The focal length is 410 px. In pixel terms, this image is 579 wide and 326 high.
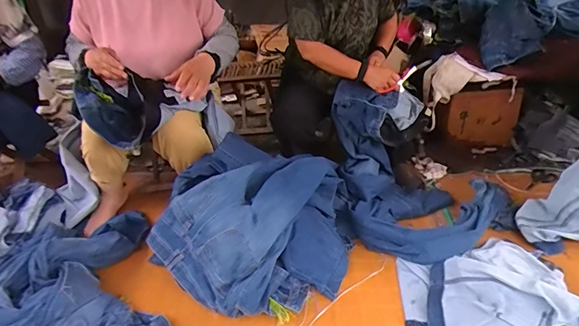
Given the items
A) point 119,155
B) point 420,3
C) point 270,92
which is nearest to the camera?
point 119,155

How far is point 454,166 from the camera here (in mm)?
1981

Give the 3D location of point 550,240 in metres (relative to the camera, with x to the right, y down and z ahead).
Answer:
(0.831, 0.246, 1.313)

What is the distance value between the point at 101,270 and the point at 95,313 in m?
0.236

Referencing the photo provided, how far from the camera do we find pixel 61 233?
49.30 inches

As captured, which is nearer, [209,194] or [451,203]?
[209,194]

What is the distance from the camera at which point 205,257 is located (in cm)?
112.4

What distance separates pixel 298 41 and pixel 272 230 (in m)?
0.726

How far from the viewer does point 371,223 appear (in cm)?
130.5

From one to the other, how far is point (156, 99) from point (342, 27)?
2.323ft

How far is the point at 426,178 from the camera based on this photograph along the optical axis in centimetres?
170.1

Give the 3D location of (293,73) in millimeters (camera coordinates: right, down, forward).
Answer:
(14, -341, 1564)

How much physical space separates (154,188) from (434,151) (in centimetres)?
130.1

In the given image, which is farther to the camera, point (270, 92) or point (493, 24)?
point (270, 92)

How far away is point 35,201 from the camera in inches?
53.84

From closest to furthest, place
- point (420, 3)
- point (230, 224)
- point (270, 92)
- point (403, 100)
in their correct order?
1. point (230, 224)
2. point (403, 100)
3. point (420, 3)
4. point (270, 92)

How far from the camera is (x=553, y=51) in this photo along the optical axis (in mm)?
1878

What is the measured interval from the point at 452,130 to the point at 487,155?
0.216 metres

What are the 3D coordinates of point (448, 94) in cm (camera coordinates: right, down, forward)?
(63.3, -27.1, 164.5)

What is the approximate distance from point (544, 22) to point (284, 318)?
5.390 feet

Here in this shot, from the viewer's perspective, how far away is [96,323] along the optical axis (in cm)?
104.8

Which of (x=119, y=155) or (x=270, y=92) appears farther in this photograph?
(x=270, y=92)

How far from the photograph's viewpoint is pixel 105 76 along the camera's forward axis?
130.1 cm
